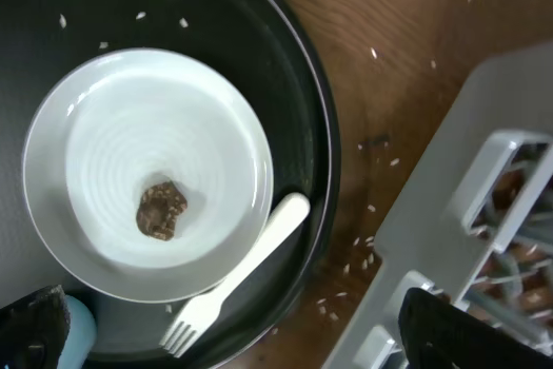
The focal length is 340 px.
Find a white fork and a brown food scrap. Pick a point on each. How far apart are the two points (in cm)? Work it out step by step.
White fork: pixel (198, 314), depth ≈ 27.2 cm
Brown food scrap: pixel (163, 204), depth ≈ 25.4 cm
Gap across the image ≈ 9.3 cm
Depth gap = 27.2 - 25.4 = 1.8 cm
Total distance = √(gap across the image² + depth gap²) = √(9.3² + 1.8²) = 9.5 cm
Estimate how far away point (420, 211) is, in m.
0.23
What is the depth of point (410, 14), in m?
0.26
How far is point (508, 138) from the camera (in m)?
0.19
